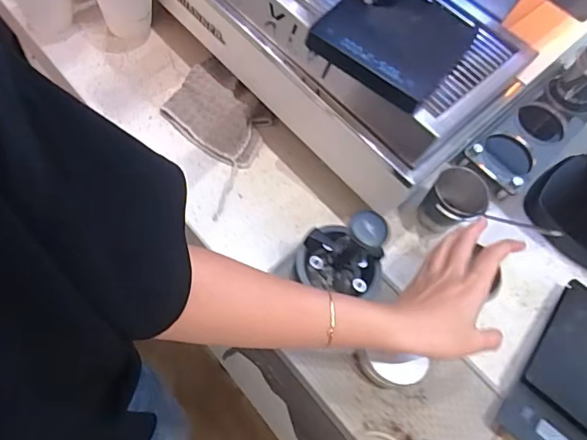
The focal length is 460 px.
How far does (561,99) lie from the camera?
2.117 ft

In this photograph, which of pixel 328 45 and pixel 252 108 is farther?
pixel 252 108

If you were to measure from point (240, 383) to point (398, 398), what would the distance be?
0.728 meters

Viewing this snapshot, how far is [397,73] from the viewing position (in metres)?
0.419

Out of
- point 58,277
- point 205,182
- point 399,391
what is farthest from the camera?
point 205,182

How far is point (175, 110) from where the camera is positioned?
575mm

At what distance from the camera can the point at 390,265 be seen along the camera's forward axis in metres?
0.545

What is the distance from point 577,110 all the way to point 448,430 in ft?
1.454

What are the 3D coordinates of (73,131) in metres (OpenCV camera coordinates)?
(-0.119, -0.047, 0.236)

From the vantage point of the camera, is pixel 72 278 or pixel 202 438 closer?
pixel 72 278

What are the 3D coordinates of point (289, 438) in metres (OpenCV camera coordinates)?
(-0.016, 0.493, 1.115)

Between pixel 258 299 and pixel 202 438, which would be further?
pixel 202 438

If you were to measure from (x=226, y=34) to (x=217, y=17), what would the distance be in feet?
0.076

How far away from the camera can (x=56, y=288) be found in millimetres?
220

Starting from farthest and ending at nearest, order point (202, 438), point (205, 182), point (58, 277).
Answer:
1. point (202, 438)
2. point (205, 182)
3. point (58, 277)

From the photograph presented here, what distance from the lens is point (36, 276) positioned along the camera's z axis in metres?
0.215

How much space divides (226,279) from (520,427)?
326 millimetres

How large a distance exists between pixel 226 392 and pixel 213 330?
2.834 ft

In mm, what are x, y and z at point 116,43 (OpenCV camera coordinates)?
(-249, -247, 607)

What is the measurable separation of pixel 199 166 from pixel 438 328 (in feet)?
1.040

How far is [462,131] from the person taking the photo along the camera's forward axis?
506 millimetres

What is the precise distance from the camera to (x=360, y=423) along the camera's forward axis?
18.59 inches

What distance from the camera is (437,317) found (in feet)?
1.315
